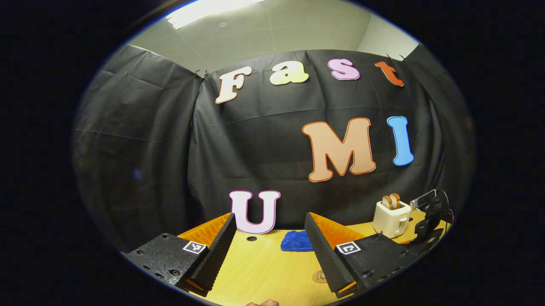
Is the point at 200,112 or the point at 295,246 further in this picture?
the point at 200,112

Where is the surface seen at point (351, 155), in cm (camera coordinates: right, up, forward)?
(37.1, -0.3, 56.4)

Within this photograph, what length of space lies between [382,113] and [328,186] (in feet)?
1.800

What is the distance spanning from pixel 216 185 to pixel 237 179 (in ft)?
0.497

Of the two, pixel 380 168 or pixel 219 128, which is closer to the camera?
pixel 380 168

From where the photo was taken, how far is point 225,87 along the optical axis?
89.4cm

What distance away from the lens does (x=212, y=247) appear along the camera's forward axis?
0.070 m

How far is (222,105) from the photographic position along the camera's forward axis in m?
0.823

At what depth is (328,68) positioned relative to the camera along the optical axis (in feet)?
2.207

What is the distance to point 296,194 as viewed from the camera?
2.102 feet

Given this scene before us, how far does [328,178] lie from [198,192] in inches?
30.82

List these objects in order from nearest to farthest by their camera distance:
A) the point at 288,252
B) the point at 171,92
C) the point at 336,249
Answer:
the point at 336,249, the point at 288,252, the point at 171,92

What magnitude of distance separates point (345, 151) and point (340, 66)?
0.693 meters

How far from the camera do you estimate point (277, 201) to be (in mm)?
665

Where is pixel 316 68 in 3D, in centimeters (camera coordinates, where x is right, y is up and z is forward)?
(28.7, 64.5, 69.4)

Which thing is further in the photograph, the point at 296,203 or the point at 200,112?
the point at 200,112

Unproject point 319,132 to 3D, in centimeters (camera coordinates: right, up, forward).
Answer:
(22.1, 11.6, 60.0)

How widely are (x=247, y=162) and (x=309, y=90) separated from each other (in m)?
0.579

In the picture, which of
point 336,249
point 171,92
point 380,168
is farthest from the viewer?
point 171,92

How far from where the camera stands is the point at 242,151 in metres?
0.732

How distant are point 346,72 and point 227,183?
112.0 centimetres

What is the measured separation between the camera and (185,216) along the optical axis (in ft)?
2.176

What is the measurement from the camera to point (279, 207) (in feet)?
2.173
